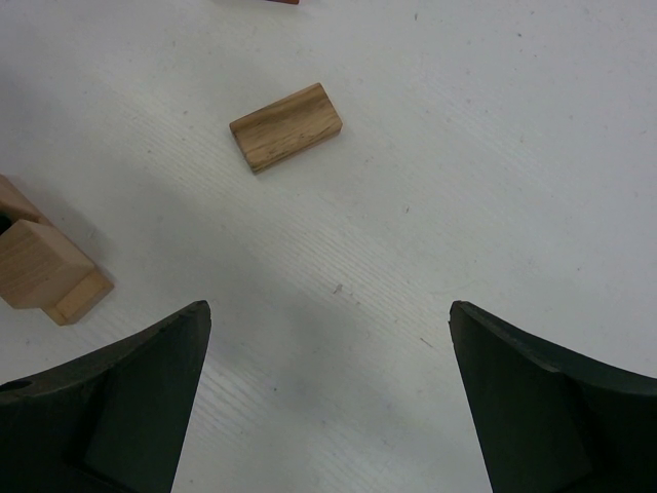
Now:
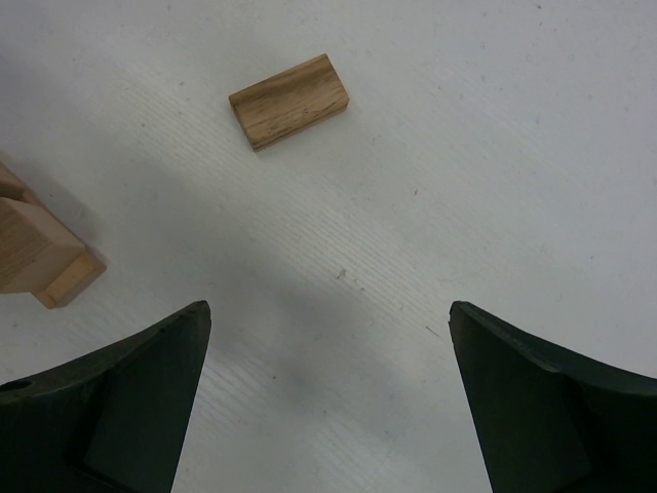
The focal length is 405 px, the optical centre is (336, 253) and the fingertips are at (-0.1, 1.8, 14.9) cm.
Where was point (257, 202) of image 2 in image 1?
[257, 222]
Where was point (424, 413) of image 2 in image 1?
[421, 422]
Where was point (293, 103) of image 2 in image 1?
[290, 129]
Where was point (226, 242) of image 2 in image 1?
[228, 260]
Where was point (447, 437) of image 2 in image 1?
[443, 445]
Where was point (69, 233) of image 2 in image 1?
[80, 253]
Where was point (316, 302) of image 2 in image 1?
[314, 316]
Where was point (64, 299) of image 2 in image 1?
[74, 316]
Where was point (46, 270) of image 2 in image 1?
[58, 288]
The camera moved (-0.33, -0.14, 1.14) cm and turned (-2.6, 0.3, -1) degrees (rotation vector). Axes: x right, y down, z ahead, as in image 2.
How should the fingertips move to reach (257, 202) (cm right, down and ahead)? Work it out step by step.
In image 1: (257, 222)
Lens distortion: small
Without the rotation = (257, 222) rotated by (2.6, -0.3, 1) degrees = (255, 202)
Disparity in x = 255 - 257 = -2 px, too small to triangulate
Depth ≈ 22.6 cm
Right of the camera = (x - centre x) × depth / focal length = (257 - 336) × 22.6 / 405 = -4.4 cm
Down from the camera = (y - centre y) × depth / focal length = (202 - 253) × 22.6 / 405 = -2.8 cm
From the fingertips = (right, down, depth) - fingertips = (-4.4, -2.8, 22.6) - (-0.1, 1.8, 14.9) = (-4.3, -4.6, 7.7) cm
Would the fingertips close on that exact spot? no
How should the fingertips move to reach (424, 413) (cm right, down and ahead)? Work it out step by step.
In image 1: (421, 422)
Lens distortion: small, but the point shifts too little to triangulate reliably
Depth ≈ 23.2 cm
Right of the camera = (x - centre x) × depth / focal length = (424 - 336) × 23.2 / 405 = 5.0 cm
Down from the camera = (y - centre y) × depth / focal length = (413 - 253) × 23.2 / 405 = 9.2 cm
From the fingertips = (right, down, depth) - fingertips = (5.0, 9.2, 23.2) - (-0.1, 1.8, 14.9) = (5.1, 7.4, 8.3) cm
Would the fingertips close on that exact spot? no
